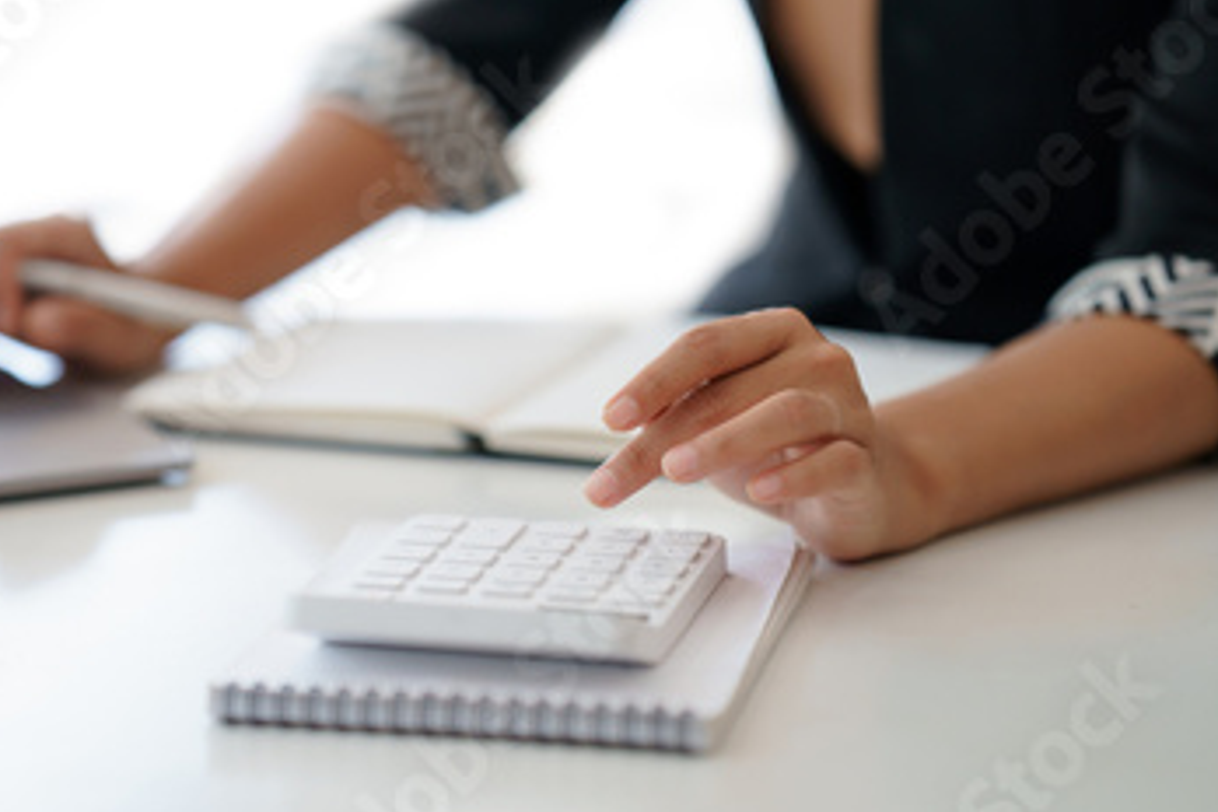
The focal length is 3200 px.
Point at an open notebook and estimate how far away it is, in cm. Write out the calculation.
Location: (467, 386)
Opposite edges: (131, 400), (978, 358)
Size in the image = √((978 - 131)² + (400 - 358)²) = 848 px
Real size ≈ 29.7 cm
Distance from the camera = focal length × real size / size in the image = 3200 × 29.7 / 848 = 112.1 cm
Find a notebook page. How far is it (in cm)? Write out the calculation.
Location: (533, 684)
Opposite edges: (218, 712), (771, 642)
Size in the image = √((771 - 218)² + (712 - 642)²) = 557 px
Real size ≈ 14.9 cm
Distance from the camera = focal length × real size / size in the image = 3200 × 14.9 / 557 = 85.6 cm
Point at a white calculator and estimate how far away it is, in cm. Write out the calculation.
Location: (516, 586)
Opposite edges: (295, 600), (722, 579)
Size in the image = √((722 - 295)² + (600 - 579)²) = 428 px
Real size ≈ 11.7 cm
Distance from the camera = focal length × real size / size in the image = 3200 × 11.7 / 428 = 87.5 cm
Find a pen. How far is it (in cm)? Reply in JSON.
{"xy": [110, 288], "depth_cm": 117.3}
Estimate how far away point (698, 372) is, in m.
0.930
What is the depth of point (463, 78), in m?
1.309
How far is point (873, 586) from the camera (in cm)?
94.7
